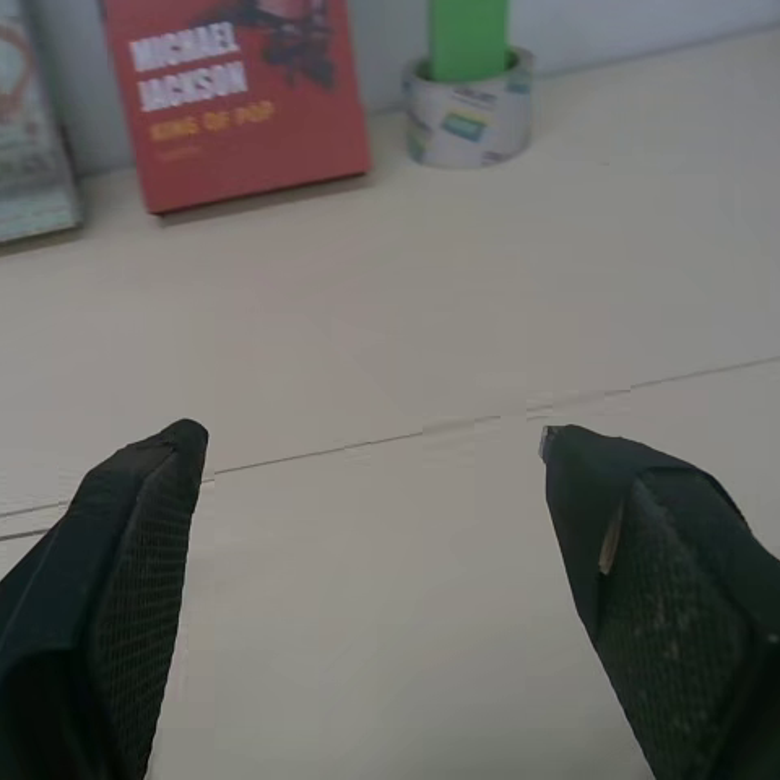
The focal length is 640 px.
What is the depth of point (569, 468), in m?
0.089
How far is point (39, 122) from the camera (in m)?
0.462
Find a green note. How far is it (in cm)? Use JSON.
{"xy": [468, 28], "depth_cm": 41.5}
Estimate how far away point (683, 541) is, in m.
0.064
